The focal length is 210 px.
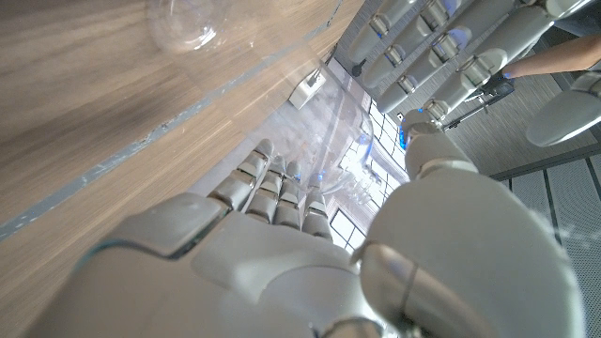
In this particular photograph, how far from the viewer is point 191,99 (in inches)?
8.09

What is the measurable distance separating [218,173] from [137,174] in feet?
0.812

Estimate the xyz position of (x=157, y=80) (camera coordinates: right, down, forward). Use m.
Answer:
(-0.108, -0.065, 0.153)

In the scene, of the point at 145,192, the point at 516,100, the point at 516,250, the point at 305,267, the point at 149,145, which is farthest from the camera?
the point at 516,100

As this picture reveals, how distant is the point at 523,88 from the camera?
146.0cm

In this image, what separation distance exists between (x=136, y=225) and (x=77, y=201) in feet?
0.610

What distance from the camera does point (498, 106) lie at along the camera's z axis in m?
1.573

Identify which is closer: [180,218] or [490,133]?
[180,218]

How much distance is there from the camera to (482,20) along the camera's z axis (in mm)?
143

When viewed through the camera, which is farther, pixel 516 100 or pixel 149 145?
pixel 516 100

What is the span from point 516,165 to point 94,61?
2.477m

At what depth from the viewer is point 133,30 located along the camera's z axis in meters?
0.114

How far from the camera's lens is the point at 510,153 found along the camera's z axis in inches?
66.98

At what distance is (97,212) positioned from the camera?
8.45 inches

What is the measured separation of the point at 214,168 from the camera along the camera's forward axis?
47.1cm

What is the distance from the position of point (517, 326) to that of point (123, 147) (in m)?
0.242

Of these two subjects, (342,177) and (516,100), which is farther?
(516,100)

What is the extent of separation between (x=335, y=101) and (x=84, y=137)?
6.49 inches

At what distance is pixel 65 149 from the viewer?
132 millimetres

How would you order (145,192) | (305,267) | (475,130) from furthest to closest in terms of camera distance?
1. (475,130)
2. (145,192)
3. (305,267)

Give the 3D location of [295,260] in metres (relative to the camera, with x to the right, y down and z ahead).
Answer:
(-0.003, 0.025, 0.068)

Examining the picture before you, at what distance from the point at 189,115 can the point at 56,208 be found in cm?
12.6

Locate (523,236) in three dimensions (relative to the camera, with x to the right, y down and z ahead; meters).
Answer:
(0.049, 0.012, 0.047)
